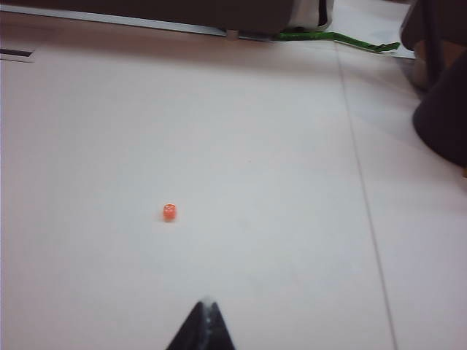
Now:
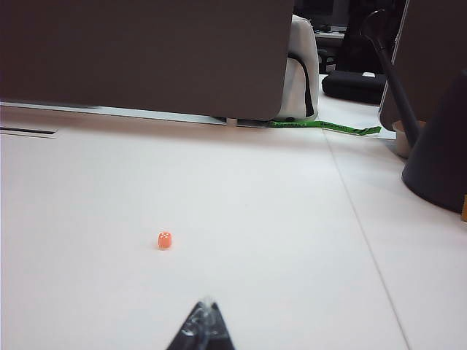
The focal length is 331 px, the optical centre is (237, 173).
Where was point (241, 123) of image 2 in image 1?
[243, 35]
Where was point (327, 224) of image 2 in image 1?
[331, 183]
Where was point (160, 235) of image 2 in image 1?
[165, 208]
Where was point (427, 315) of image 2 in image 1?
[412, 289]
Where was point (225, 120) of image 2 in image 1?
[225, 31]
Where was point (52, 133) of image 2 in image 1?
[29, 54]
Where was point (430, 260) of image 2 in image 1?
[424, 227]
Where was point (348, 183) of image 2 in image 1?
[356, 127]
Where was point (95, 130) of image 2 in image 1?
[78, 48]
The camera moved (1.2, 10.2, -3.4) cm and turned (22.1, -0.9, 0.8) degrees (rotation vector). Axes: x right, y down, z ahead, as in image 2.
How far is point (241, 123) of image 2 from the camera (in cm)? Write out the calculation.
Same point in image 1: (243, 35)
Lens distortion: small
Corrected for the turn = (243, 35) rotated by (-22.1, 0.9, -0.8) degrees = (247, 170)
Shift in y = 170 - 123 = 47 px
Pixels from centre = 170 - 173 = -3 px
Depth = (focal length × move down - pixels from centre × move ahead) / shift = (331 × 10.2 - (-3) × (-3.4)) / 47 = (3376.2 - 10.2) / 47 = 3366 / 47 = 71.6 cm
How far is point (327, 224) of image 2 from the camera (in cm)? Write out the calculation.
Same point in image 1: (331, 183)
Lens distortion: small
Corrected for the turn = (331, 183) rotated by (-22.1, 0.9, -0.8) degrees = (347, 318)
Shift in y = 318 - 224 = 94 px
Pixels from centre = 318 - 173 = 145 px
Depth = (focal length × move down - pixels from centre × move ahead) / shift = (331 × 10.2 - 145 × (-3.4)) / 94 = (3376.2 - (-493)) / 94 = 3869.2 / 94 = 41.2 cm
